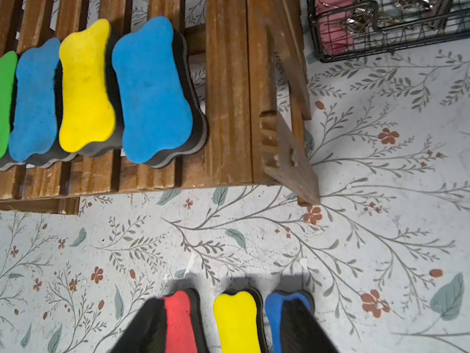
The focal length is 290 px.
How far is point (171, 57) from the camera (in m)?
0.149
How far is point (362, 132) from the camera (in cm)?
26.7
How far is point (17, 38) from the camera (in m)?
0.253
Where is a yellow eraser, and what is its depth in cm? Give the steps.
Location: (237, 310)
Edges: (222, 348), (264, 342)
Apparent size = sqrt((264 - 222)^2 + (348 - 342)^2) = 42 px
Actual size ≈ 3.6 cm
Depth = focal length * actual size / apparent size = 290 * 3.6 / 42 = 24.9 cm
